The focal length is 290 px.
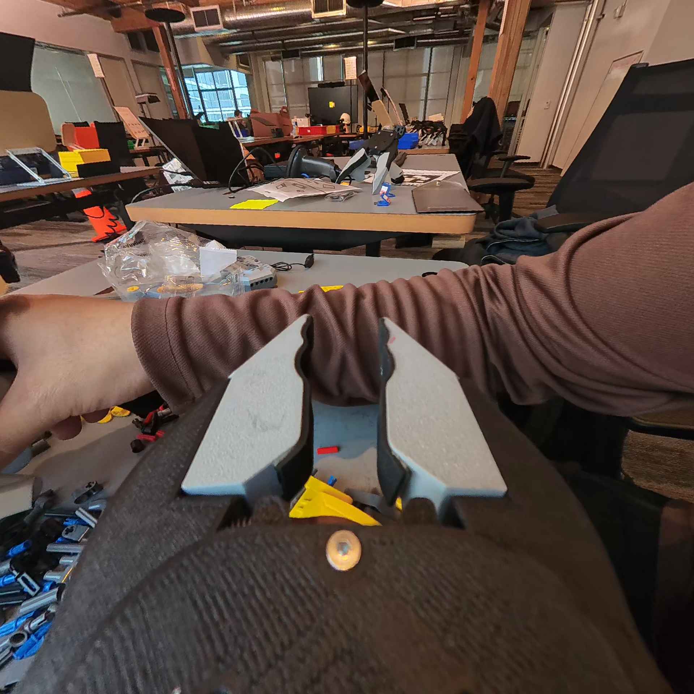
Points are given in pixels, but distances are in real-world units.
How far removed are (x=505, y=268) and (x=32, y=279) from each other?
128.15 inches

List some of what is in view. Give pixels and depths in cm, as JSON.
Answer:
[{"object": "brown sleeve", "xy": [445, 318], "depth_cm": 20.8}]

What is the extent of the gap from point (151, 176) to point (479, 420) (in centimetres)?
260.2

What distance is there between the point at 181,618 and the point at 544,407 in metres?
0.754

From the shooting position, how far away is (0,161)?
1.314 m

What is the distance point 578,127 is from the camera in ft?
16.139

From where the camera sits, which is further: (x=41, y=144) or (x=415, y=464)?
(x=41, y=144)

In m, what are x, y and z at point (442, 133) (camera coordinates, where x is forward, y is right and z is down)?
(2.484, 0.816, -1.824)

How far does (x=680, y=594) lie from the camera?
0.217 meters

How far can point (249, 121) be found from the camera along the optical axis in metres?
3.544

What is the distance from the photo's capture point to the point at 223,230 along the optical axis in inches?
25.49

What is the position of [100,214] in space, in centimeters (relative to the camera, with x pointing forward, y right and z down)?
(280.5, -237.7, -127.3)

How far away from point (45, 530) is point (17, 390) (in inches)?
4.04

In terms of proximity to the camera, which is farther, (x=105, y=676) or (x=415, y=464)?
(x=415, y=464)

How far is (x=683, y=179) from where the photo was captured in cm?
69.2

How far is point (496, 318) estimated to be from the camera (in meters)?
0.209

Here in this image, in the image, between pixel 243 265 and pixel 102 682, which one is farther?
pixel 243 265

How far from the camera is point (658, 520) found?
255 mm
